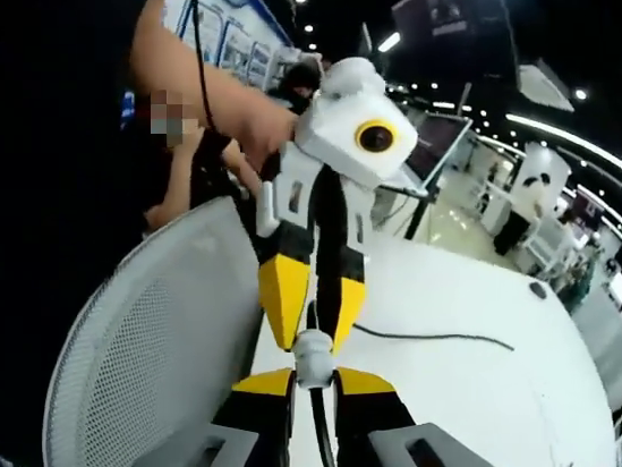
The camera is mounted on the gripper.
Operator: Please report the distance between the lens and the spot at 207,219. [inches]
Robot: 10.9
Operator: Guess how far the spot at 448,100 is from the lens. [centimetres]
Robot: 423.8
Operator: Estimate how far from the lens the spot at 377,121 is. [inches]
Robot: 5.3
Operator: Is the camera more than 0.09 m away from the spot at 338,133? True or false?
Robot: True.
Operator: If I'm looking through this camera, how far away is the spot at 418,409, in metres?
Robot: 0.242
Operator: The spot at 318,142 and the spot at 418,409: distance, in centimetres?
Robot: 34.8
